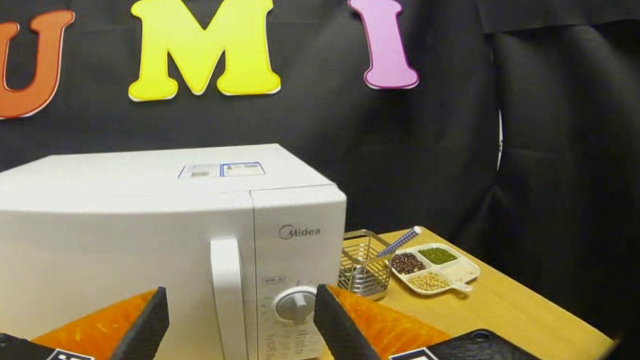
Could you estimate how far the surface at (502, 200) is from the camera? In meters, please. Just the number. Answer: 0.833
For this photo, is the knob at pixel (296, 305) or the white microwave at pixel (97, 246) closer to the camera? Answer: white microwave
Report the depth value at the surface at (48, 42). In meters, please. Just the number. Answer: 0.408
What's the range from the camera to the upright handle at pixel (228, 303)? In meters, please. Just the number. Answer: 0.214
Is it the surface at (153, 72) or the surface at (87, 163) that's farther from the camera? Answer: surface at (153, 72)
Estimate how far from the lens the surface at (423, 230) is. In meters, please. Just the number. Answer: 0.666
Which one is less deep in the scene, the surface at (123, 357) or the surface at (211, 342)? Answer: surface at (123, 357)
